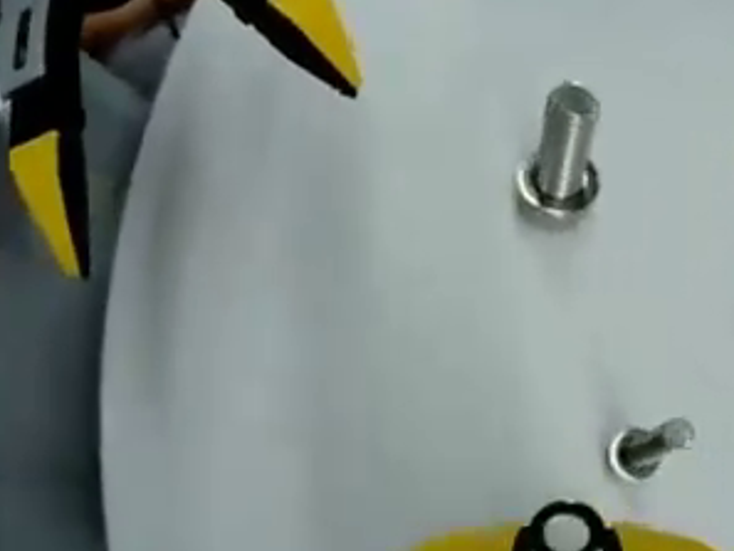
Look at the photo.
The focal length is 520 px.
Check if the large bolt at pixel (562, 151) is closer to camera than the small bolt at pixel (653, 445). Answer yes or no.
no
Taking depth into account, what's the distance between the point at (463, 384) and the point at (203, 302)? I need it in cm.
13
Between the point at (203, 302) and the point at (349, 510), which is nearer the lens?
point at (349, 510)
Between the small bolt at pixel (653, 445) and the large bolt at pixel (562, 151), how far is it? I need it in cm.
11
Estimate the distance from the camera to the point at (473, 169). I need it in cm.
24
